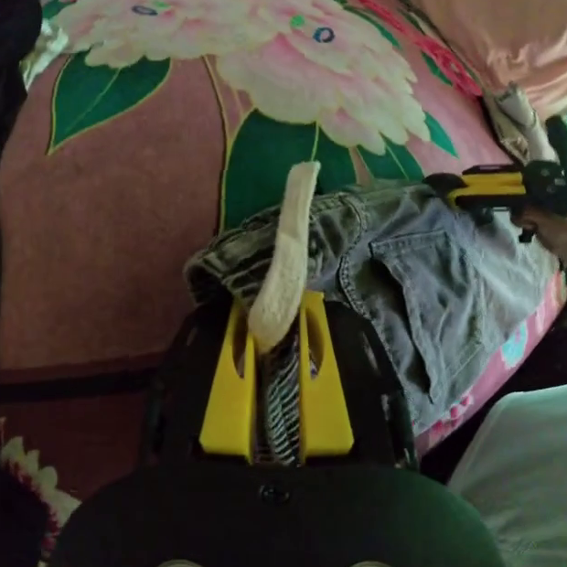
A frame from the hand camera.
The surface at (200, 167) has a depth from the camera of 281 millimetres.
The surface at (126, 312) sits 221 millimetres from the camera.
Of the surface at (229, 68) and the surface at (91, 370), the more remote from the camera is the surface at (229, 68).
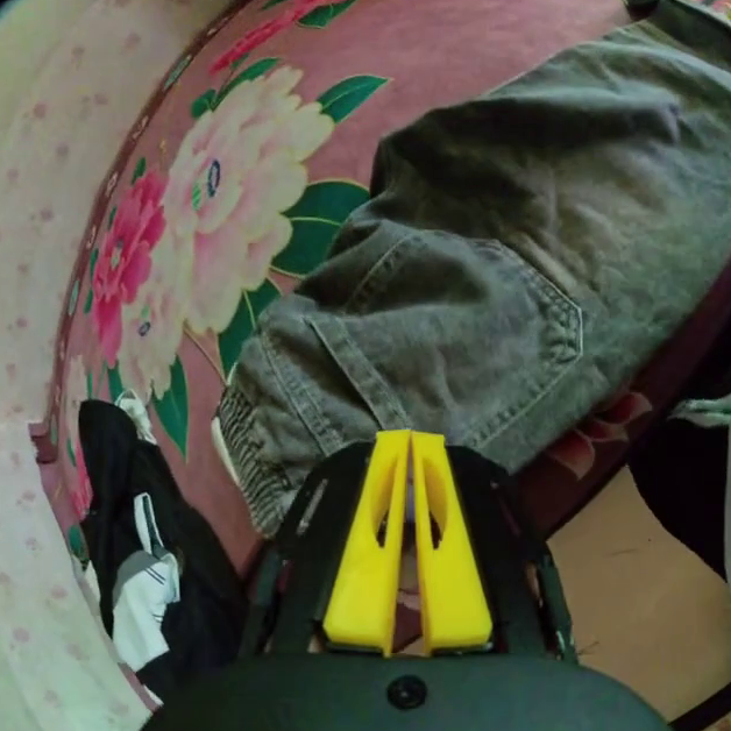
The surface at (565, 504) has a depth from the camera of 299 millimetres.
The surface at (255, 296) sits 560 millimetres from the camera.
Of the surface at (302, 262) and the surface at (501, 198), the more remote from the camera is the surface at (302, 262).
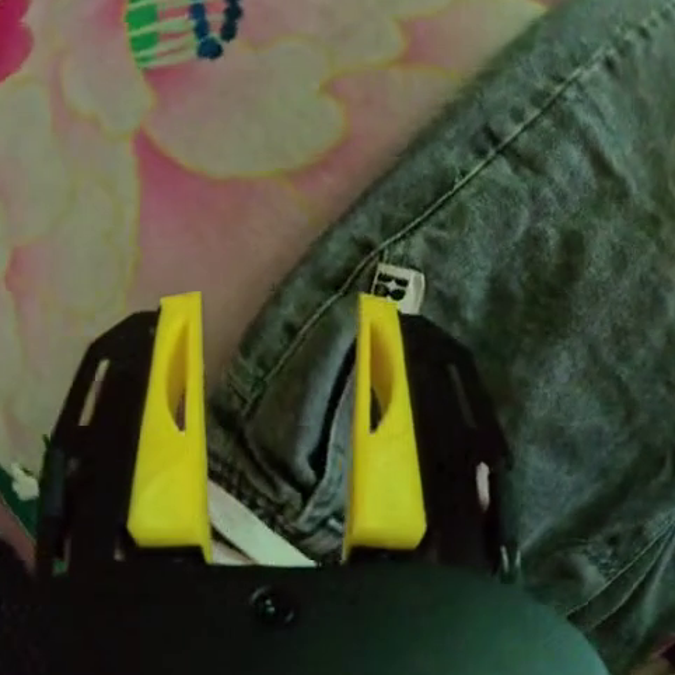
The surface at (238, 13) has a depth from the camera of 267 millimetres.
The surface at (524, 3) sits 249 millimetres from the camera.
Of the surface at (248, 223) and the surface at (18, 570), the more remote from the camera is the surface at (18, 570).
